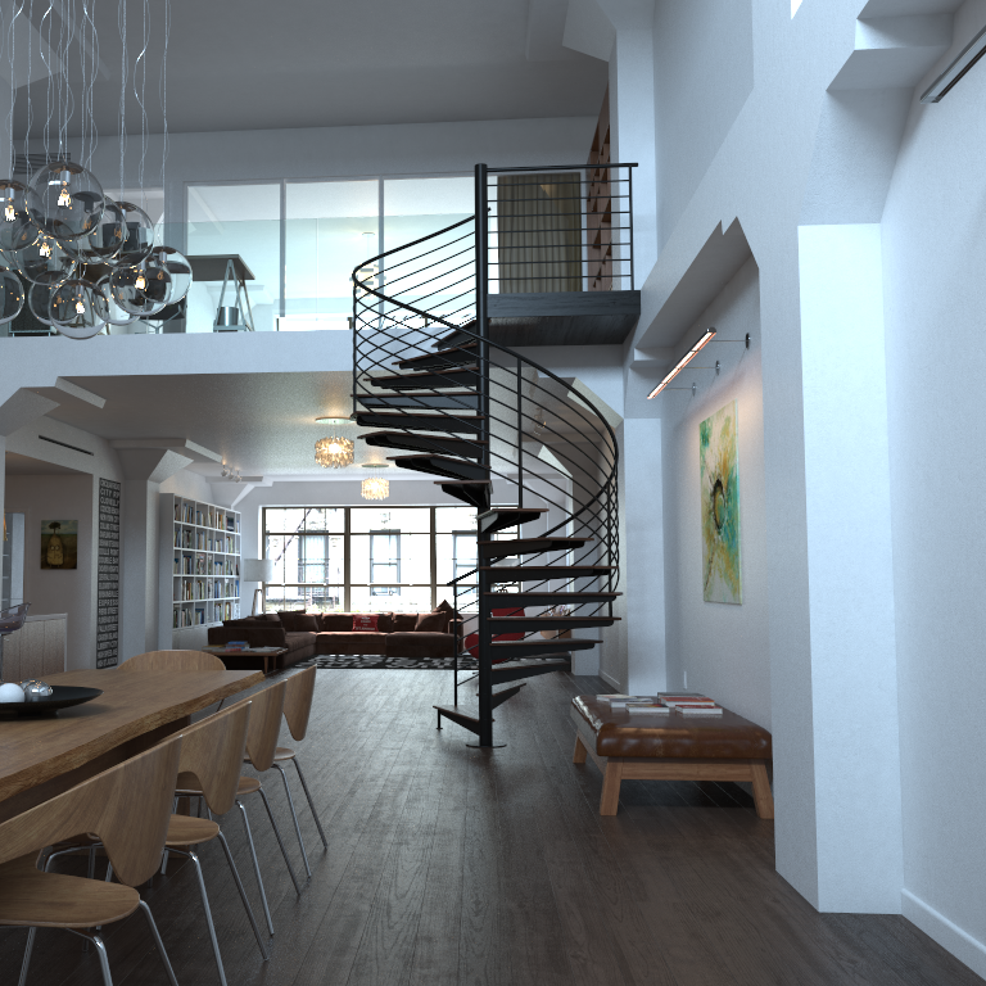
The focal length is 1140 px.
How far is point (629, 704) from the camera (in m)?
6.790
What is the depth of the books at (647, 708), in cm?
654.1
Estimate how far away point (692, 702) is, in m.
6.795
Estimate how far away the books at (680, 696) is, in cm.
713.0
